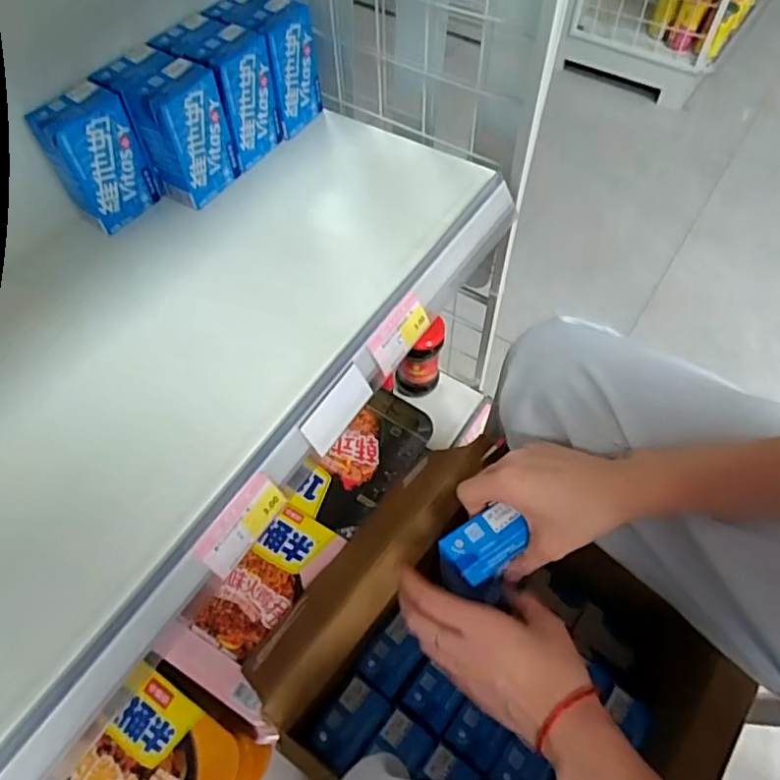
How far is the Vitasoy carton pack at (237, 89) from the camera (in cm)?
56.1
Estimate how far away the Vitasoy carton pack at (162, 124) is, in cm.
53.0
